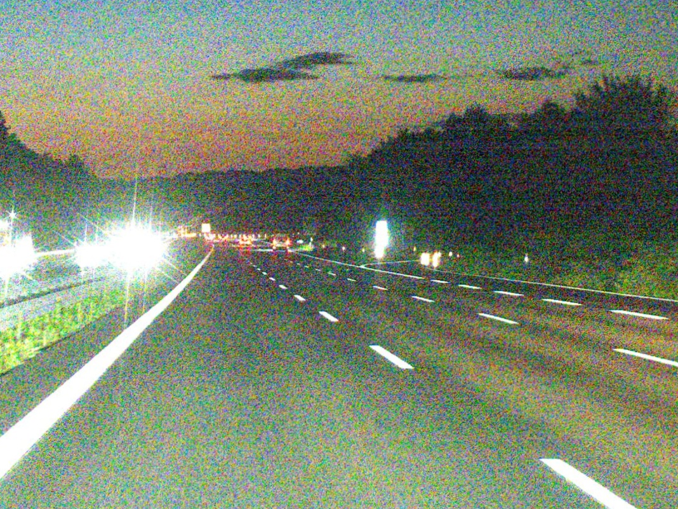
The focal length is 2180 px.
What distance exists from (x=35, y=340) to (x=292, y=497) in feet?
56.4

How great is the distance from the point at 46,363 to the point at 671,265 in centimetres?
5148

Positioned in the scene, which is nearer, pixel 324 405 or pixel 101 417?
pixel 101 417

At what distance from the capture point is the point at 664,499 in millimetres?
13662

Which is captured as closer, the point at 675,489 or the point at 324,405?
the point at 675,489

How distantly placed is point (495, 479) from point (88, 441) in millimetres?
3654

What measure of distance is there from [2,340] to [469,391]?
666 cm

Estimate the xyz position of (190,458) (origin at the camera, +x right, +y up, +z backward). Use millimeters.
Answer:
(-1059, -1446, -15517)

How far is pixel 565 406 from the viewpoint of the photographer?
2122 cm

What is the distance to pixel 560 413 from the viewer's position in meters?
20.4

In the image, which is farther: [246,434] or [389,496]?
[246,434]

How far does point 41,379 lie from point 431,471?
10.3 m

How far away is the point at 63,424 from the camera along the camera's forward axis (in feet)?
60.5

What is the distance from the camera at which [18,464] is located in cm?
1501

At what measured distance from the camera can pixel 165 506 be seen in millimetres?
12835

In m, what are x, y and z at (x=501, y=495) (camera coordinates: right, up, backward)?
(1.02, -1.50, -13.65)

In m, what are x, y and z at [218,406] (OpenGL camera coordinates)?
(-1.15, -1.43, -20.64)

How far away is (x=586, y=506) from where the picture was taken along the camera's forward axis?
1313 centimetres

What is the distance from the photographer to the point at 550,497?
44.6 ft

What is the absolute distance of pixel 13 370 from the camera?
25348 millimetres

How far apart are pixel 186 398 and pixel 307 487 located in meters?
7.91

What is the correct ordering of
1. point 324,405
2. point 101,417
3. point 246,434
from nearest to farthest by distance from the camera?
point 246,434 < point 101,417 < point 324,405

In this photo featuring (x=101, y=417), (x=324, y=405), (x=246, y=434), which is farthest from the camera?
(x=324, y=405)
